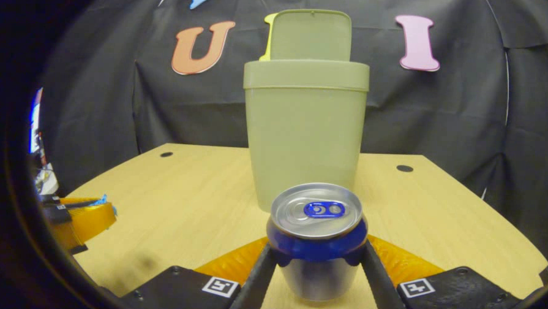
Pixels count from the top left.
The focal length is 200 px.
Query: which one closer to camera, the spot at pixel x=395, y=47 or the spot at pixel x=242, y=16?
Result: the spot at pixel x=395, y=47
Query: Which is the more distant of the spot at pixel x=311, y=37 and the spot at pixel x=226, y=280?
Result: the spot at pixel x=311, y=37
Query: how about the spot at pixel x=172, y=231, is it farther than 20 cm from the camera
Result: yes
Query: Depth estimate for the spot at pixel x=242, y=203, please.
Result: 39.2 cm
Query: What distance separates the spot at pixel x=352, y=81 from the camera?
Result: 24.4 cm
